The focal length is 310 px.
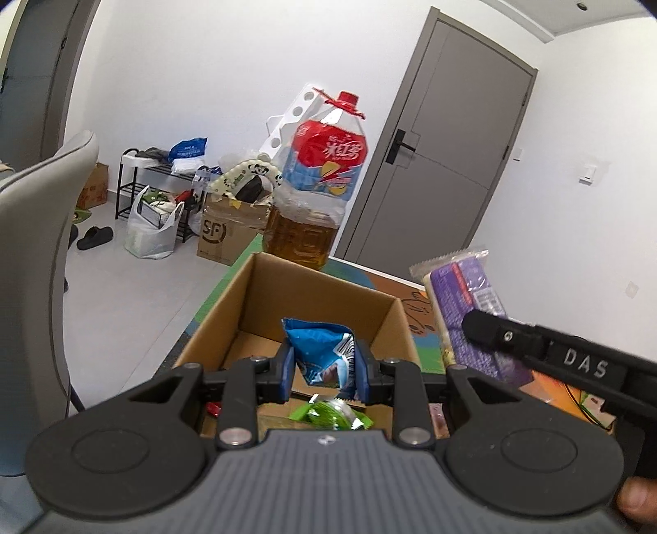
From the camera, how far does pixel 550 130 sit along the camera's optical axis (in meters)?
1.268

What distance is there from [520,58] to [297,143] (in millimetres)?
2110

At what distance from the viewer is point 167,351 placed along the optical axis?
3.648 feet

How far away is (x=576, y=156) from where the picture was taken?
1051mm

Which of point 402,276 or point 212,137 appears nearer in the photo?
point 212,137

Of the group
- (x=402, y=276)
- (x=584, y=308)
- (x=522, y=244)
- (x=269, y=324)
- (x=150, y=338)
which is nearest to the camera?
(x=269, y=324)

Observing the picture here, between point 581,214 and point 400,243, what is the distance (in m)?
1.214

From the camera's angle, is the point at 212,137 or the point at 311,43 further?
the point at 212,137

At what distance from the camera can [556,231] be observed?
3.789 ft

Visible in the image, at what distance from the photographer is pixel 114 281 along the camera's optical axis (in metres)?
1.303

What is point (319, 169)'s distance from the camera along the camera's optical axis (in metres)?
0.410

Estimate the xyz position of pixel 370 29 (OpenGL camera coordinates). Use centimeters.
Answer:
(27.3, 150.1, -141.2)

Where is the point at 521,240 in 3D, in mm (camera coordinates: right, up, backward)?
(1071, 187, -1422)

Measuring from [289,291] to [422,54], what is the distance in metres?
1.906

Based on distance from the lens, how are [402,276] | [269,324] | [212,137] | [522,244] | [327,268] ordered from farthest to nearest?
[402,276] > [212,137] > [522,244] > [327,268] > [269,324]

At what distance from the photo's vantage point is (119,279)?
4.360 ft

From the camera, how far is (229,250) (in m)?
1.730

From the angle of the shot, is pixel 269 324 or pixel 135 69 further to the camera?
pixel 135 69

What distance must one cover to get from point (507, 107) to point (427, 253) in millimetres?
1205

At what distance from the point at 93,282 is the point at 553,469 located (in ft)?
5.583

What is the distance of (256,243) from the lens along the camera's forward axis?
1.743 feet

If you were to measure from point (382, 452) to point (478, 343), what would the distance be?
0.126 metres

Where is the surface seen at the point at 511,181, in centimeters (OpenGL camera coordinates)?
(118.1, 59.1, -162.1)
